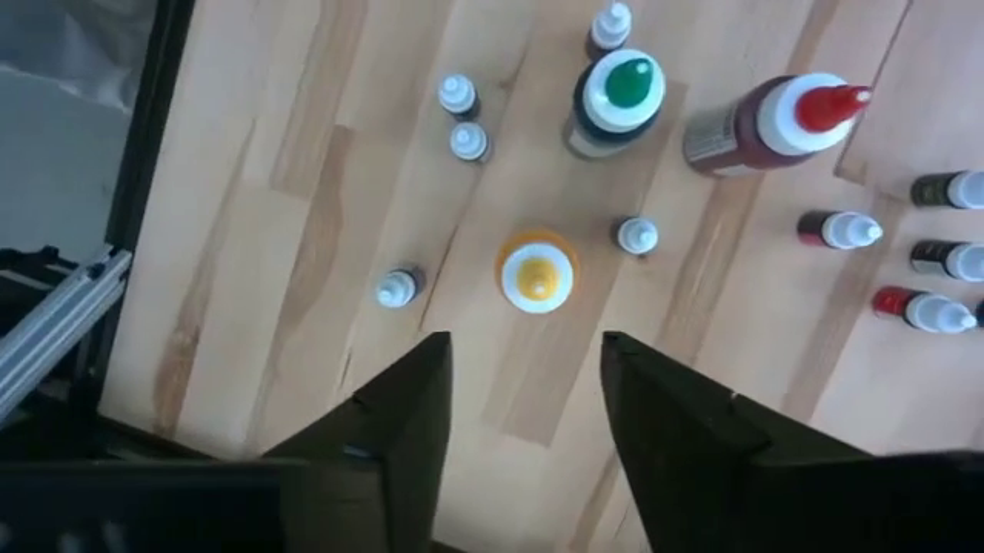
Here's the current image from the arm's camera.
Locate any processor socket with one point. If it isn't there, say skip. skip
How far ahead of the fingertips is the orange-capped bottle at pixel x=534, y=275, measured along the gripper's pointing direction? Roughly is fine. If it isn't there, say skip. The orange-capped bottle at pixel x=534, y=275: 0.08 m.
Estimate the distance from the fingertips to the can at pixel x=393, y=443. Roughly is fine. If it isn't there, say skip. skip
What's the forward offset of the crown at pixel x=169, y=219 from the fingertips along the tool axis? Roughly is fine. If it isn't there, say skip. skip
